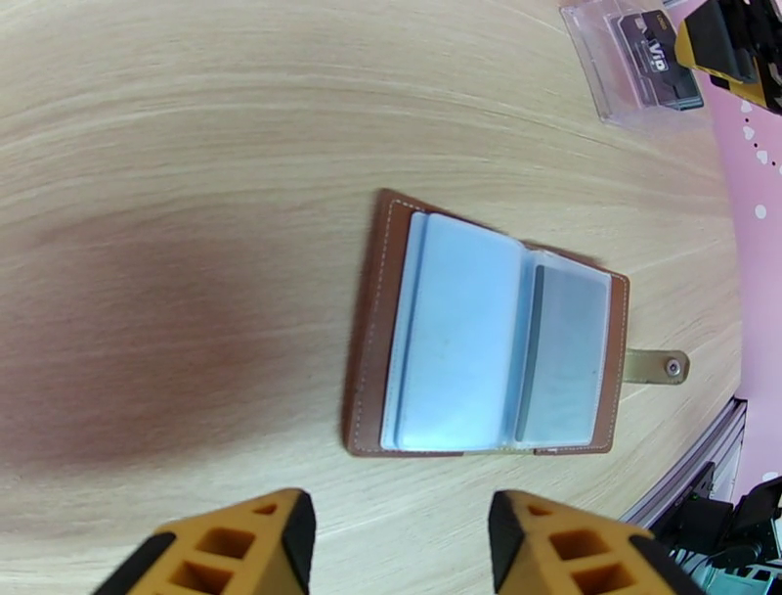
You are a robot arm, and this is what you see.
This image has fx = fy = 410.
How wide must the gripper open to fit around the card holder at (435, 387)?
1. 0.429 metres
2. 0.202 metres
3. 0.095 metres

3.

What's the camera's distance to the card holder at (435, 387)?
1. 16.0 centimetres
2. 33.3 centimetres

1.

